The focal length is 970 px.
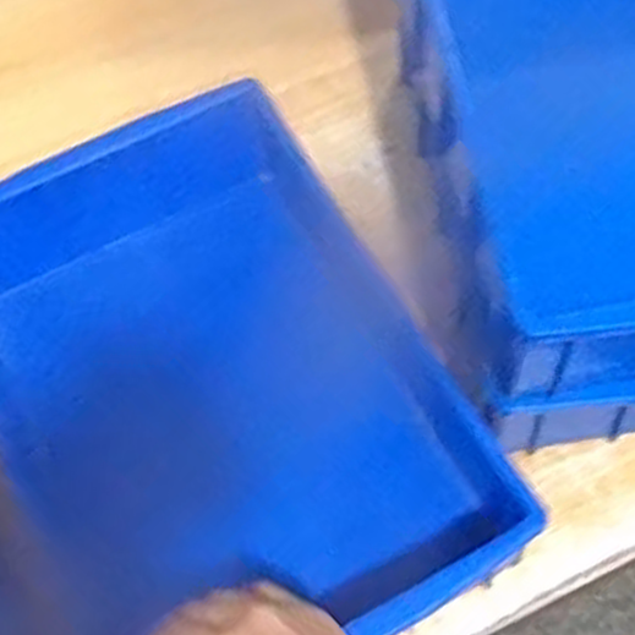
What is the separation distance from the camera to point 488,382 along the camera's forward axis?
69.0 cm

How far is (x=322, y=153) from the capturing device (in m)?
0.820

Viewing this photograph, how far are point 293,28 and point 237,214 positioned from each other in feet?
0.795

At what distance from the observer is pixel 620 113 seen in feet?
2.327

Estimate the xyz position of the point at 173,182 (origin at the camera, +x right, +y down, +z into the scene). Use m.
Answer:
(-0.107, -0.100, 0.729)

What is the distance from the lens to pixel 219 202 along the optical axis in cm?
73.4

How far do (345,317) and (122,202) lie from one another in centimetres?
18.4

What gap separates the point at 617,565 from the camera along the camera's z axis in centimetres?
64.4

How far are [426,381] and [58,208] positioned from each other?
293 mm

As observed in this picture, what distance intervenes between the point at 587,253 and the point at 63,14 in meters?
0.532

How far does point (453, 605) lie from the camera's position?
631 mm

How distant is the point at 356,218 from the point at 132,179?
0.183 metres

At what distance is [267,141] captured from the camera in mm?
734

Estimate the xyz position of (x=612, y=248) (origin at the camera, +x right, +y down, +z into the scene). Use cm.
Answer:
(21.1, -4.9, 68.2)

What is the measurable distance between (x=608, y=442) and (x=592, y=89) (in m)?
0.264

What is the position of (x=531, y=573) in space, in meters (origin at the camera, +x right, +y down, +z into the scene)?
(0.145, 0.173, 0.639)

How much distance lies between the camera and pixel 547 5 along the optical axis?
0.740 metres

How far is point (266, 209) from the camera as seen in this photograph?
0.733 metres
